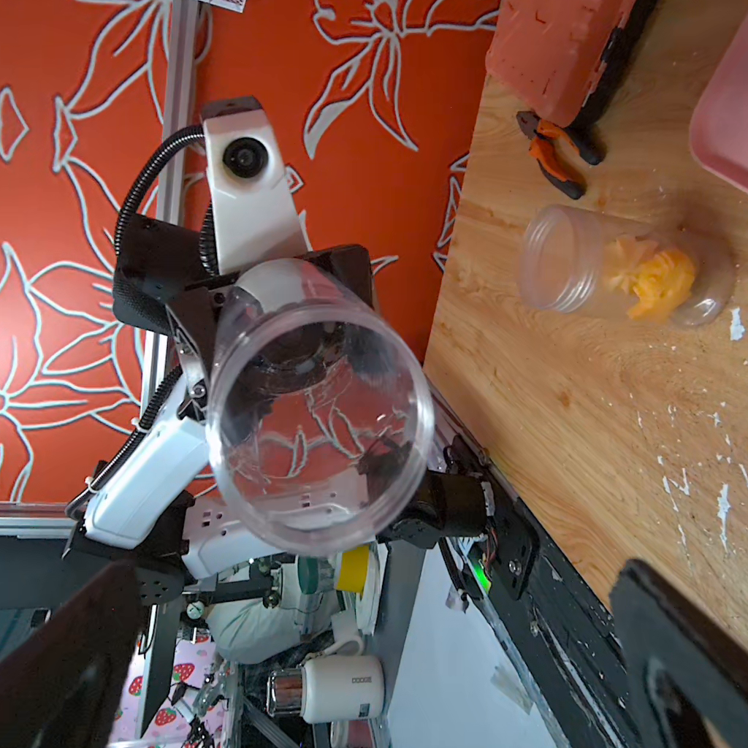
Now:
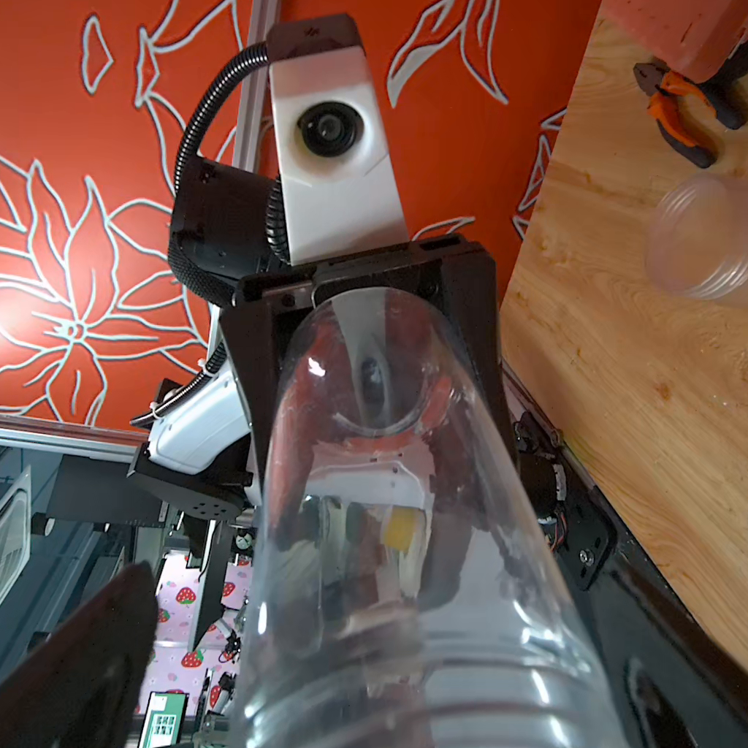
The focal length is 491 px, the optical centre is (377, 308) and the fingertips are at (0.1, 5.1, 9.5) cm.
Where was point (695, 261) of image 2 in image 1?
[553, 280]
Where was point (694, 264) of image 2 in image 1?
[553, 283]
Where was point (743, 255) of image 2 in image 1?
[585, 271]
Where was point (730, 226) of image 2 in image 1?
[574, 248]
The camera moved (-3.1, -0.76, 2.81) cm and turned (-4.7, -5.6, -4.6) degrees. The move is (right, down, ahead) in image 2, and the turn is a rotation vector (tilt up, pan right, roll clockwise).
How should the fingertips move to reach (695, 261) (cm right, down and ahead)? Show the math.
Same point in image 1: (553, 280)
Lens distortion: small
Corrected for the turn = (553, 280) rotated by (4.7, 5.6, 4.6) degrees = (614, 254)
Parallax in x = 614 - 695 = -81 px
Pixels from centre = 614 - 377 = 237 px
Depth = (focal length · move right - pixels from centre · move ahead) / parallax = (491 · (-3.1) - 237 · 2.81) / (-81) = (-1522.1 - 665.97) / (-81) = -2188.07 / (-81) = 27.0 cm
Right of the camera ≈ 17.5 cm
Down from the camera ≈ -2.4 cm
From the fingertips = (right, down, depth) - fingertips = (17.5, -2.4, 27.0) - (0.1, 5.1, 9.5) = (17.4, -7.5, 17.5) cm
Would the fingertips close on that exact spot? no
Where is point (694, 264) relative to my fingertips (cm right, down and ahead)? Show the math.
Same point in image 1: (553, 283)
Lens distortion: small
Corrected for the turn = (553, 283) rotated by (4.7, 5.6, 4.6) degrees = (614, 257)
Parallax in x = 614 - 694 = -80 px
Pixels from centre = 614 - 377 = 237 px
Depth = (focal length · move right - pixels from centre · move ahead) / parallax = (491 · (-3.1) - 237 · 2.81) / (-80) = (-1522.1 - 665.97) / (-80) = -2188.07 / (-80) = 27.4 cm
Right of the camera ≈ 17.7 cm
Down from the camera ≈ -2.3 cm
From the fingertips = (right, down, depth) - fingertips = (17.7, -2.3, 27.4) - (0.1, 5.1, 9.5) = (17.6, -7.4, 17.9) cm
Would the fingertips close on that exact spot? no
